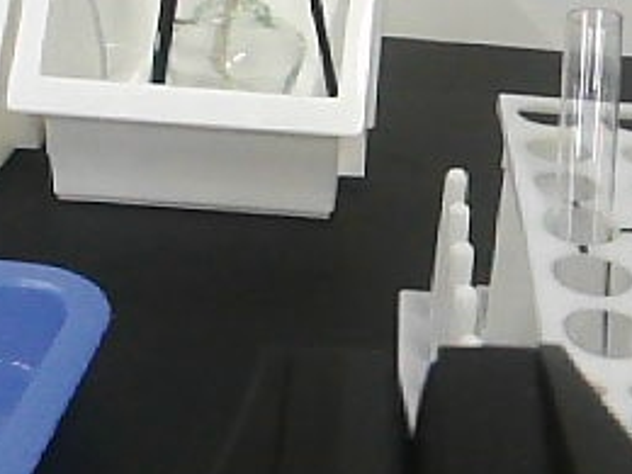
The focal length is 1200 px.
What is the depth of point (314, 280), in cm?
50.5
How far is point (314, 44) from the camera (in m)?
0.639
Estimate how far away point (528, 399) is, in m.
0.108
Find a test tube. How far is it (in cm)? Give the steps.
Position in the image: (591, 42)
Edges: (581, 246), (591, 8)
Span in the image = sqrt((591 - 581)**2 + (246 - 8)**2) = 238 px
Actual span ~ 7.3 cm
Distance from the camera = focal length * actual span / span in the image = 1200 * 7.3 / 238 = 36.8 cm
